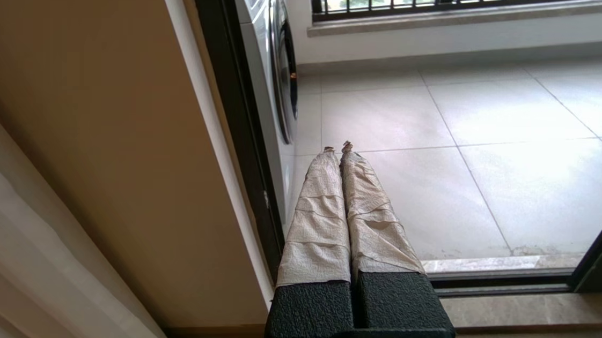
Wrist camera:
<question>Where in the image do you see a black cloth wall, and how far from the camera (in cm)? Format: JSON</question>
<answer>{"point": null, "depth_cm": null}</answer>
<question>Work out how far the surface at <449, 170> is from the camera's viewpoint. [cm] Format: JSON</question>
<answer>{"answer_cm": 135.6}</answer>
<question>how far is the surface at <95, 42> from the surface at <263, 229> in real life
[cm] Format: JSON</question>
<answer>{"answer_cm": 50.2}</answer>
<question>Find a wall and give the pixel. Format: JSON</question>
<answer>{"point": [98, 144]}</answer>
